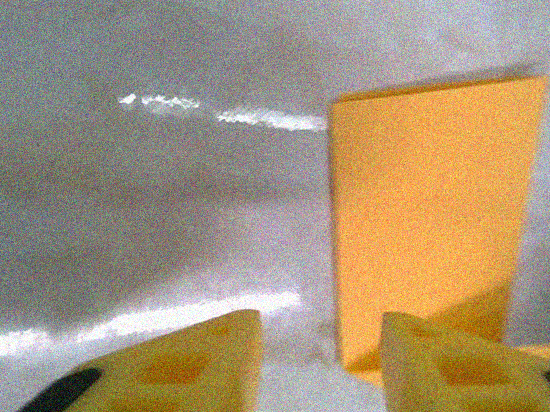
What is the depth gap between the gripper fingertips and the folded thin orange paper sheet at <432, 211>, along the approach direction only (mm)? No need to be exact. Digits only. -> 58
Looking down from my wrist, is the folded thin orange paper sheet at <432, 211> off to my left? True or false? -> False
